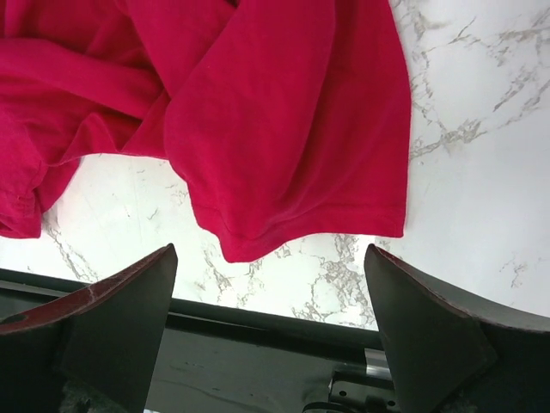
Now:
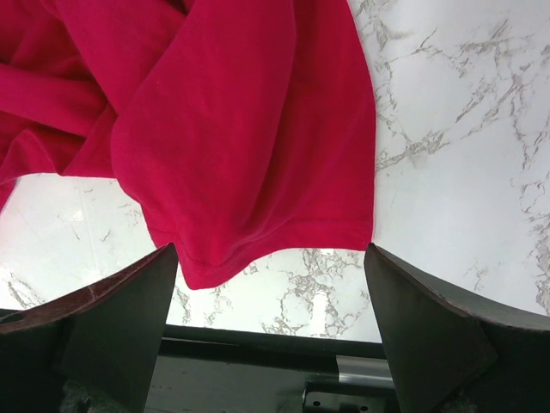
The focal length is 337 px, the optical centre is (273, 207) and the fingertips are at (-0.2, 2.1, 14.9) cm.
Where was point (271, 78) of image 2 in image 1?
[311, 64]
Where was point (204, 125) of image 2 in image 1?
[248, 107]
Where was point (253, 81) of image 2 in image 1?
[293, 66]
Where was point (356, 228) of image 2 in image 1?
[389, 215]
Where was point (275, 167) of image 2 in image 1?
[311, 149]
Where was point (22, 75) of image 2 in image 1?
[94, 63]
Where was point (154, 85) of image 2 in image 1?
[204, 70]
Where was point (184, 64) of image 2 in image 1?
[232, 50]
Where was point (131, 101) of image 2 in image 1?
[183, 85]
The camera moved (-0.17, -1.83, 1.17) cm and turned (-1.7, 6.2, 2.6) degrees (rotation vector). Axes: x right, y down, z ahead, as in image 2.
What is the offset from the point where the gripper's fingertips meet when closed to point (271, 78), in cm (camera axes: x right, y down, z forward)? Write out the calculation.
Same point in image 1: (311, 64)
Lens distortion: small
Without the rotation = (311, 64) rotated by (1.7, -6.2, -2.6) degrees = (268, 52)
Shift in y = 52 − 78 = -26 px
Pixels from centre = 52 − 207 = -155 px
Depth = (focal length × move down − pixels from centre × move ahead) ÷ shift = (337 × (-1.83) − (-155) × 1.17) ÷ (-26) = (-616.71 − (-181.35)) ÷ (-26) = -435.36 ÷ (-26) = 16.7 cm
Right of the camera = (x − centre x) × depth ÷ focal length = (271 − 273) × 16.7 ÷ 337 = -0.1 cm
Down from the camera = (y − centre y) × depth ÷ focal length = (78 − 207) × 16.7 ÷ 337 = -6.4 cm
From the fingertips = (right, down, depth) − fingertips = (-0.1, -6.4, 16.7) − (-0.2, 2.1, 14.9) = (0.1, -8.5, 1.8) cm
Is that point where the fingertips would close? no
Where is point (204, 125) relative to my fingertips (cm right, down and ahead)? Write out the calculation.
Same point in image 1: (248, 107)
Lens distortion: small
Without the rotation = (248, 107) rotated by (1.7, -6.2, -2.6) degrees = (206, 97)
Shift in y = 97 − 125 = -28 px
Pixels from centre = 97 − 207 = -110 px
Depth = (focal length × move down − pixels from centre × move ahead) ÷ shift = (337 × (-1.83) − (-110) × 1.17) ÷ (-28) = (-616.71 − (-128.7)) ÷ (-28) = -488.01 ÷ (-28) = 17.4 cm
Right of the camera = (x − centre x) × depth ÷ focal length = (204 − 273) × 17.4 ÷ 337 = -3.6 cm
Down from the camera = (y − centre y) × depth ÷ focal length = (125 − 207) × 17.4 ÷ 337 = -4.2 cm
From the fingertips = (right, down, depth) − fingertips = (-3.6, -4.2, 17.4) − (-0.2, 2.1, 14.9) = (-3.4, -6.3, 2.5) cm
Is that point where the fingertips would close? no
